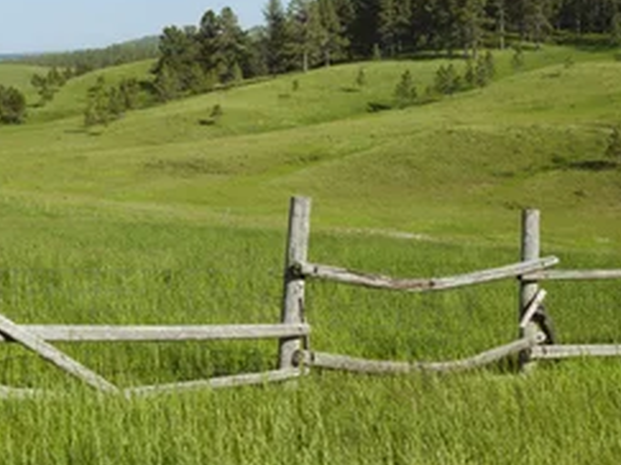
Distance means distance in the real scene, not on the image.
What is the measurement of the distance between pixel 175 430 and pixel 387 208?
43.2 metres

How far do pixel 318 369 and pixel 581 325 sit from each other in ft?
21.8

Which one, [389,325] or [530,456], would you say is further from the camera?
[389,325]

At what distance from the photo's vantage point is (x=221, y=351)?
11040 millimetres

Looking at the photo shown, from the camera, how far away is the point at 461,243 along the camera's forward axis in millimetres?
28257

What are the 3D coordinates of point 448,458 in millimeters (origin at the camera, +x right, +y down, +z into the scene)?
(770, 1274, 5442)

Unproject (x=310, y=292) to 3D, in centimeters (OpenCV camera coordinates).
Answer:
(-2, 102, 1618)

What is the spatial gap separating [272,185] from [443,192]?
986 centimetres

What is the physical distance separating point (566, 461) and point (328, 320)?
756 cm

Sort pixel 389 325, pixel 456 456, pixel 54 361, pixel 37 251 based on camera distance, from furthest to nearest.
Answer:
1. pixel 37 251
2. pixel 389 325
3. pixel 54 361
4. pixel 456 456

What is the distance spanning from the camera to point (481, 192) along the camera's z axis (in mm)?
52545

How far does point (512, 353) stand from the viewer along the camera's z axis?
11.1 metres

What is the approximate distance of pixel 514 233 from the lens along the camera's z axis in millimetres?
39394

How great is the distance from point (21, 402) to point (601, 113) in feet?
213

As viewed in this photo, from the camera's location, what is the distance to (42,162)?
66696 millimetres

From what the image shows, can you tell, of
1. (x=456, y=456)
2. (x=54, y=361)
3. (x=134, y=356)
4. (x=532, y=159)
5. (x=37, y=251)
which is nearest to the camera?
(x=456, y=456)

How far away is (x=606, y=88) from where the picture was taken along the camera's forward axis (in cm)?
8063

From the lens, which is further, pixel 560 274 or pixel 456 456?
pixel 560 274

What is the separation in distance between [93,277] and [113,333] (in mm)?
8004

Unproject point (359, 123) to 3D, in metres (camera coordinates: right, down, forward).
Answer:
(3.71, -8.50, 72.29)

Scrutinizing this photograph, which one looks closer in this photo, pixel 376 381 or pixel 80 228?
pixel 376 381

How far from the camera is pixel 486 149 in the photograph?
58.9 m

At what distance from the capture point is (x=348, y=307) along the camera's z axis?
14.4 m
